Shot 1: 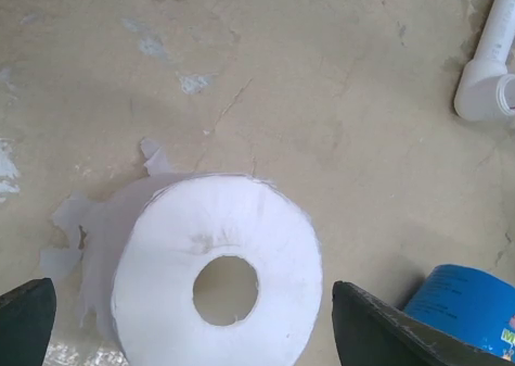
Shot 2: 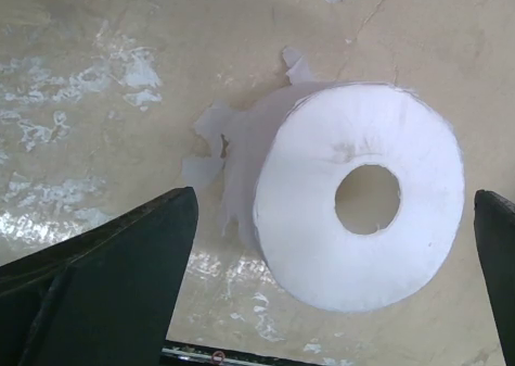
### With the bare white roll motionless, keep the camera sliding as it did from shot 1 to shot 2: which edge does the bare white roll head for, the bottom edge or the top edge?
the top edge

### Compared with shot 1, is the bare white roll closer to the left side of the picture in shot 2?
no

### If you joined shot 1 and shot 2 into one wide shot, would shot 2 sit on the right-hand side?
no

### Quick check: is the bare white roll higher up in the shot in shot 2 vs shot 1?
yes

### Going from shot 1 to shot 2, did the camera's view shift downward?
yes

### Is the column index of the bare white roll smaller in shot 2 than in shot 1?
no

